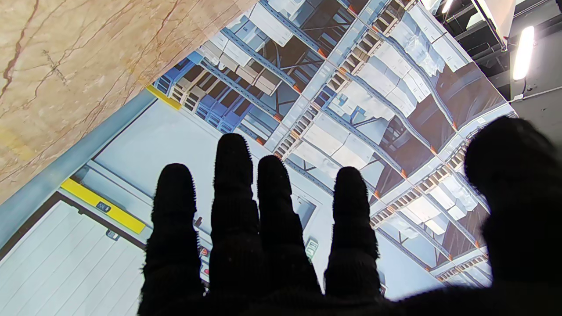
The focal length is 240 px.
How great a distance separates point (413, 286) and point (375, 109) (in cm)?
45.5

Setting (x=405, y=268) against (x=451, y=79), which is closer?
(x=405, y=268)

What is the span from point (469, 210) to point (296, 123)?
58.4cm

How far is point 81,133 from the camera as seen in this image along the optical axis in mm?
370

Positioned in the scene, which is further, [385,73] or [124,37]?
[385,73]

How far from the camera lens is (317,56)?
621mm

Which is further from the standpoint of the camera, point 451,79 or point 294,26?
point 451,79

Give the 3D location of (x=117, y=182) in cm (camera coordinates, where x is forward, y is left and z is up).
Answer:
(40.3, 27.7, -4.2)

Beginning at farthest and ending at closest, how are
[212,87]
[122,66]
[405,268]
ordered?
[405,268]
[212,87]
[122,66]

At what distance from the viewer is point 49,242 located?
0.357 m

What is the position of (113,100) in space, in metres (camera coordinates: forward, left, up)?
(0.378, 0.265, 0.090)

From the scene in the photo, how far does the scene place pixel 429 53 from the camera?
31.77 inches

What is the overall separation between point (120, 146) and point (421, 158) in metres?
0.716

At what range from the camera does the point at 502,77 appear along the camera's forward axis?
286.4cm

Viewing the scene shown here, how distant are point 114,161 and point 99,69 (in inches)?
7.01

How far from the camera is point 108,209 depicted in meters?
0.390

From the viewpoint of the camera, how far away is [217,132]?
477 millimetres

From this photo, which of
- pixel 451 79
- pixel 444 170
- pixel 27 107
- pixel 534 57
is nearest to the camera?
pixel 27 107

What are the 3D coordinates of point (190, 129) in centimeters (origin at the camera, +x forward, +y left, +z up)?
(46.3, 17.5, 5.5)

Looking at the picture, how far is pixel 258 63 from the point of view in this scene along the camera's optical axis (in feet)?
1.809

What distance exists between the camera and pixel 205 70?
50.3 centimetres

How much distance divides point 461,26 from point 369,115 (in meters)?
2.898

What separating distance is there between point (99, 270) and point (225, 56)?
0.458 m
